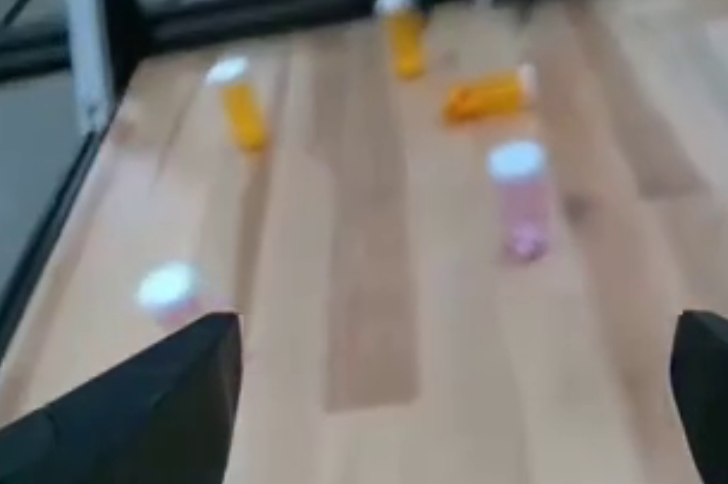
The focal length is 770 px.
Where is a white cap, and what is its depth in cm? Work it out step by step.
Position in the image: (168, 289)
Opposite edges: (137, 299), (197, 275)
Apparent size = √((197 − 137)² + (299 − 275)²) = 65 px
Actual size ≈ 2.9 cm
Depth = focal length × actual size / apparent size = 770 × 2.9 / 65 = 34.4 cm
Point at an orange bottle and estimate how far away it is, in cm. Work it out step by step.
Position in the image: (497, 94)
Opposite edges: (444, 110), (536, 84)
Apparent size = √((536 − 444)² + (110 − 84)²) = 96 px
Actual size ≈ 6.4 cm
Depth = focal length × actual size / apparent size = 770 × 6.4 / 96 = 51.3 cm
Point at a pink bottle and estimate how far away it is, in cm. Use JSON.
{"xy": [516, 160], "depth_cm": 37.8}
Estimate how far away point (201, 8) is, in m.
0.723
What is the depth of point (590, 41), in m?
0.577
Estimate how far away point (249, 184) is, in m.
0.516
